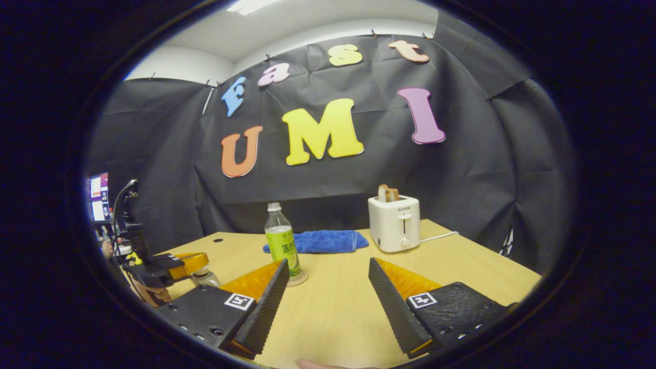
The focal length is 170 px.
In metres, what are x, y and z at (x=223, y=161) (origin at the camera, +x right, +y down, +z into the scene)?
(-0.723, -0.209, 0.944)

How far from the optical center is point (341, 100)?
2.281 feet

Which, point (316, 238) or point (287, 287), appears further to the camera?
point (316, 238)

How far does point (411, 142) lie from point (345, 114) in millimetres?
330

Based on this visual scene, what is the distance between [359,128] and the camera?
66.2cm

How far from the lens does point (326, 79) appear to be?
739 mm

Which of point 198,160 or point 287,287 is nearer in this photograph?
point 287,287

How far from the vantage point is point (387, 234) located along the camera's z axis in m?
0.413

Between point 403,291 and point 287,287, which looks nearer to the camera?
point 403,291

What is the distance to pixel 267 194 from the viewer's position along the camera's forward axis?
0.806 metres

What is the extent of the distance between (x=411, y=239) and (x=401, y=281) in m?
0.361

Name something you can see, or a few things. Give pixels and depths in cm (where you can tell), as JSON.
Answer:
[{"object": "screen", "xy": [98, 189]}, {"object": "white toaster", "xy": [394, 223], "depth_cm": 40.0}, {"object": "bottle", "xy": [281, 241], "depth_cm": 31.8}, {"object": "pale teapot", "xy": [206, 278], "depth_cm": 21.9}]

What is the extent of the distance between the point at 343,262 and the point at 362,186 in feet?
1.173

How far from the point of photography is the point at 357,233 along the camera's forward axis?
23.46 inches

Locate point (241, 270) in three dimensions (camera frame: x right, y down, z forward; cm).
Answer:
(-26.4, 28.0, 38.1)

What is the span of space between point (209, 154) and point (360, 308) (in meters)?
1.340

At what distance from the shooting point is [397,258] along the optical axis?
14.82 inches

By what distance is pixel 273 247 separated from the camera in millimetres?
319
